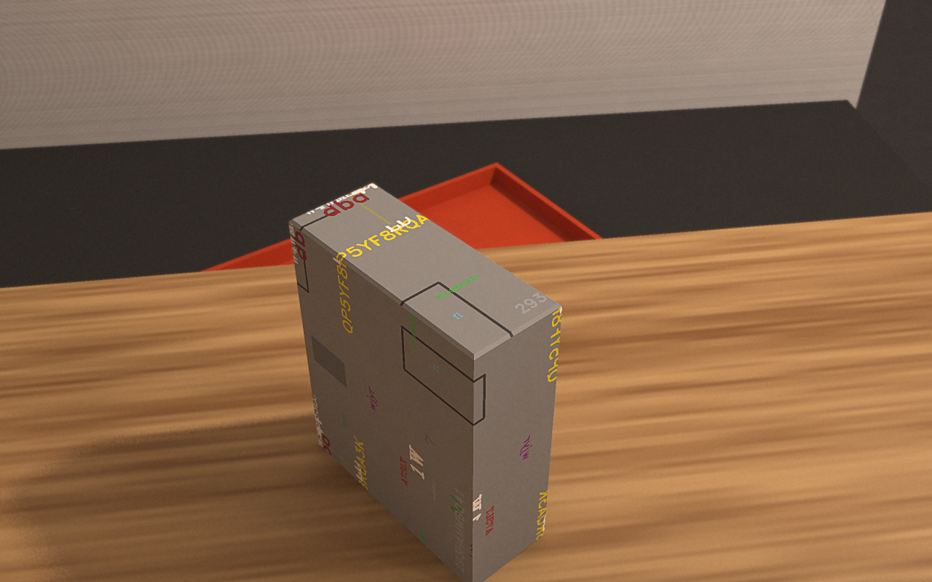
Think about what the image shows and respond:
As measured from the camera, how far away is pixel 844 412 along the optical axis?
1.069 feet

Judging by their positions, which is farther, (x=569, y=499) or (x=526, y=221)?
(x=526, y=221)

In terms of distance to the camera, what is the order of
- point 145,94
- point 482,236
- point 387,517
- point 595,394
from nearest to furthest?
point 387,517 < point 595,394 < point 482,236 < point 145,94

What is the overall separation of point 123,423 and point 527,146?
67.2 centimetres

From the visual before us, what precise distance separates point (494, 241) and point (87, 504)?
0.549 meters

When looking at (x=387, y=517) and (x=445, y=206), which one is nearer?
(x=387, y=517)

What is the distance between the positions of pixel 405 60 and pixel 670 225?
301 millimetres

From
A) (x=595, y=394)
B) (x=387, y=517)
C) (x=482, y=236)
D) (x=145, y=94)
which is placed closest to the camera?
(x=387, y=517)

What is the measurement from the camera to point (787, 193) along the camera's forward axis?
34.67 inches

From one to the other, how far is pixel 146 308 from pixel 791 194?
66.3 cm

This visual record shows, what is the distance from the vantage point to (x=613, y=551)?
0.282 meters

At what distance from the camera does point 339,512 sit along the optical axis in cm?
29.3

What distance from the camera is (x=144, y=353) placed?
1.144ft

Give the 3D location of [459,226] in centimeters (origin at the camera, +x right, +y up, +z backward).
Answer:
(-0.6, 5.5, -83.4)

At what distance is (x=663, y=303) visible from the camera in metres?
0.371

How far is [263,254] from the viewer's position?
777mm

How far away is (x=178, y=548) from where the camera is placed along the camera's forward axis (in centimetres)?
28.3

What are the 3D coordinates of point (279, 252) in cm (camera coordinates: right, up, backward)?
(-15.0, 3.1, -78.5)

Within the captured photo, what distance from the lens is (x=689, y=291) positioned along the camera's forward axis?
0.377 metres

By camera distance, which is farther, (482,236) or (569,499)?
(482,236)

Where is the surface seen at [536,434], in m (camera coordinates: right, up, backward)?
(0.018, -0.037, -0.254)

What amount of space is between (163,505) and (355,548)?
61 millimetres

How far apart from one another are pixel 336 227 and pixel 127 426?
117 mm
